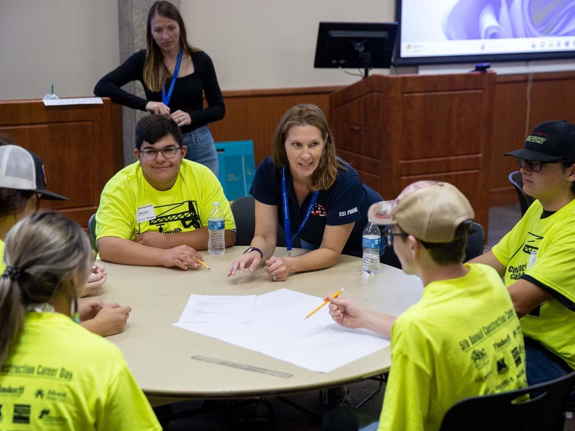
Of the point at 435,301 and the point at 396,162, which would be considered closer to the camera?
the point at 435,301

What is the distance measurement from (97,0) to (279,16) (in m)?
1.68

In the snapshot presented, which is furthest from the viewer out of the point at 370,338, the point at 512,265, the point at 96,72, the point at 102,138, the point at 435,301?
the point at 96,72

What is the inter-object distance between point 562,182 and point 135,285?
5.28ft

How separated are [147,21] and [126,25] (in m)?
1.25

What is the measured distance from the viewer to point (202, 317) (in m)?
2.23

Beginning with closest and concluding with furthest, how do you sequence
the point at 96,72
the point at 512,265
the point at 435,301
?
the point at 435,301 < the point at 512,265 < the point at 96,72

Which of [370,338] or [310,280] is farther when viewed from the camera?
[310,280]

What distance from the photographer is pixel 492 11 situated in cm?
665

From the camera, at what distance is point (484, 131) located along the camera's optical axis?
210 inches

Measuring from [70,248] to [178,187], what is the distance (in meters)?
1.58

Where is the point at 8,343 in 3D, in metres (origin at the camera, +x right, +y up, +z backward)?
(-0.59, -0.27, -1.39)

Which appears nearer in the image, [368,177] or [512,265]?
[512,265]

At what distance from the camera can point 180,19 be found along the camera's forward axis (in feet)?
14.5

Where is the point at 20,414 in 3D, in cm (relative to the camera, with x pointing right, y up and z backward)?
(-56, -42, -139)

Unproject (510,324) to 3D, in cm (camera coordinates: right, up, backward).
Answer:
(56, -28, -170)

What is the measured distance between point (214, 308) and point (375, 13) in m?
5.01

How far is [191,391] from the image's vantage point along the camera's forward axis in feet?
5.70

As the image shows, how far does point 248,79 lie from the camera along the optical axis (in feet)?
20.8

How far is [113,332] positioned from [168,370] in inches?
12.9

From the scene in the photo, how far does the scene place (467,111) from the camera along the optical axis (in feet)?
17.3

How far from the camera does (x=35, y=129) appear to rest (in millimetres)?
4655

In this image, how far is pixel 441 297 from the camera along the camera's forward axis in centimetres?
160
